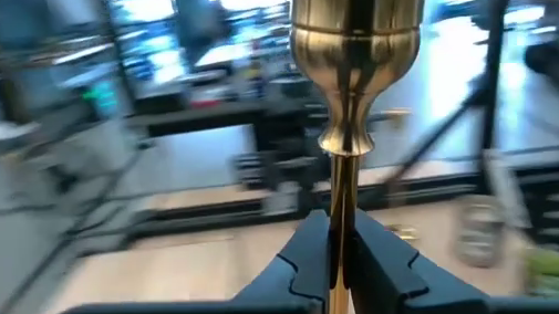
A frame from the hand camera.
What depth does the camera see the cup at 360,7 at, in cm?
7 cm
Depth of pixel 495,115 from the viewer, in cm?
65 cm
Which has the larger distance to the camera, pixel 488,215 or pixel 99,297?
Pixel 488,215
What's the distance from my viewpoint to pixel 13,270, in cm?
203 cm
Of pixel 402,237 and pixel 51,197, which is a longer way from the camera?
Pixel 51,197
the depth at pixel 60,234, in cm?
230 cm
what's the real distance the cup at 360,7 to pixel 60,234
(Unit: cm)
268 cm
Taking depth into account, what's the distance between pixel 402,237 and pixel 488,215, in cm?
16 cm
